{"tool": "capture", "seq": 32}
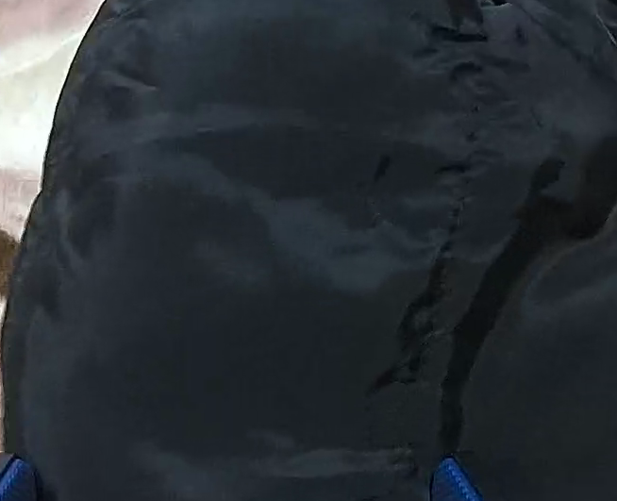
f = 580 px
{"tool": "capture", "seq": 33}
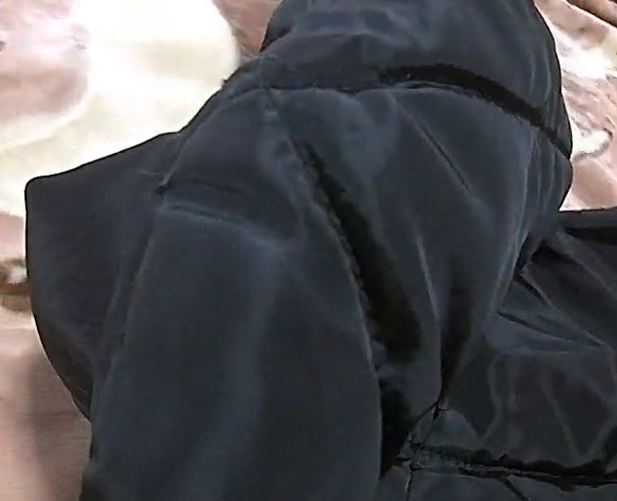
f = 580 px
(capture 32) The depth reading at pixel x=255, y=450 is 109 millimeters.
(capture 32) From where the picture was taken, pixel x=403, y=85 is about 127 millimeters away.
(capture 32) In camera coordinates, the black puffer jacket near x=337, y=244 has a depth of 119 millimeters.
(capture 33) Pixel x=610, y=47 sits 828 millimeters from the camera.
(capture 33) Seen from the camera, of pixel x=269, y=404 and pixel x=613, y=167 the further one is pixel x=613, y=167.
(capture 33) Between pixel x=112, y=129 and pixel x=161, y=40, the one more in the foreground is pixel x=112, y=129.
